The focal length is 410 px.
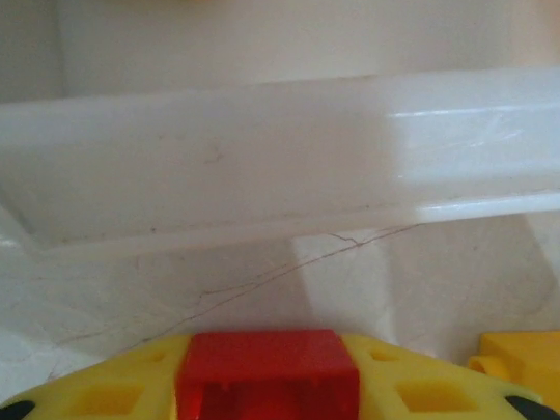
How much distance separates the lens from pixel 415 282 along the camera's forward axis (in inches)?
3.93

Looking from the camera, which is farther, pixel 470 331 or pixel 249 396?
pixel 470 331

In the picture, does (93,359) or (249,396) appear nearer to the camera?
(249,396)

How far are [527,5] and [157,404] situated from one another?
0.112 metres

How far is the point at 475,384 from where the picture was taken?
6.9 cm

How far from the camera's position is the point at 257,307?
95 mm

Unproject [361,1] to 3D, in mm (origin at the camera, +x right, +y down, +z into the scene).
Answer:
(18, -46, 89)

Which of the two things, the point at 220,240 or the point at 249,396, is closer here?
the point at 249,396

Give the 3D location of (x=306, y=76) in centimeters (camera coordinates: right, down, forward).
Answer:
(0.6, -2.9, 8.9)

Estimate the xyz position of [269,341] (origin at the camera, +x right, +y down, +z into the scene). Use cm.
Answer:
(-0.2, 2.7, 8.5)

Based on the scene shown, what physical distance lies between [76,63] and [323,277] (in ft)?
0.231

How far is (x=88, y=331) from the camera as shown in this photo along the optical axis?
0.090 meters

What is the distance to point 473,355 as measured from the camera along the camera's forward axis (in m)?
0.104

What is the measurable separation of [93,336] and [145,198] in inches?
1.35

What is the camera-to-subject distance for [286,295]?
0.313 ft

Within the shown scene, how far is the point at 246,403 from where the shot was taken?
68 mm

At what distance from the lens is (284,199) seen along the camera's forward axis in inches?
3.60

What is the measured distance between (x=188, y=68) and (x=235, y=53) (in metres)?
0.011

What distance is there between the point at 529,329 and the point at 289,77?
3.42 inches

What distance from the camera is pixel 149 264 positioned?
0.296ft
